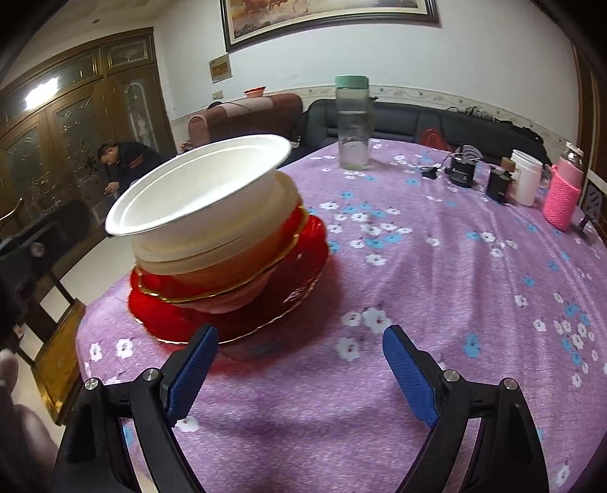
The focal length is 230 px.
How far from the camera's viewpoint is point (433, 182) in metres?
0.394

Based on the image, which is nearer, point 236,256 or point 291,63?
point 236,256

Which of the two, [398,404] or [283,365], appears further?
[283,365]

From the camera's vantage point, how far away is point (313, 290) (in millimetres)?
219

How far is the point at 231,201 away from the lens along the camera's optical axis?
0.384 ft

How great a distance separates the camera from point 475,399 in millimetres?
54

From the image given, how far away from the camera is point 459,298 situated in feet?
0.621

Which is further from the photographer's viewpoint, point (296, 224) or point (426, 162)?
point (426, 162)

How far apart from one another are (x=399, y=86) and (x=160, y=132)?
2925mm

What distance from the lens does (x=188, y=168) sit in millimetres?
201

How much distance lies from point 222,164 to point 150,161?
2.322 meters

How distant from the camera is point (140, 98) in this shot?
6.243 feet

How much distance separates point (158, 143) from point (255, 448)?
3474mm

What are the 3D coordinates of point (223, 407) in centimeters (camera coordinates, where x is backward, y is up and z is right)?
(-13.2, -10.1, -5.3)

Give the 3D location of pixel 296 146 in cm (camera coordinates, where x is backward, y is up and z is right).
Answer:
(-149.7, 80.9, -2.5)

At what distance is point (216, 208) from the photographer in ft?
0.371

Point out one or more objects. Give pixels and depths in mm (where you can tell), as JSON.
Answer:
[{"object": "matt white paper-like bowl", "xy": [197, 186], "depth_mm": 209}, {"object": "clear plastic bottle", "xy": [353, 121]}]

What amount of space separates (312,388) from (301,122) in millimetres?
1798
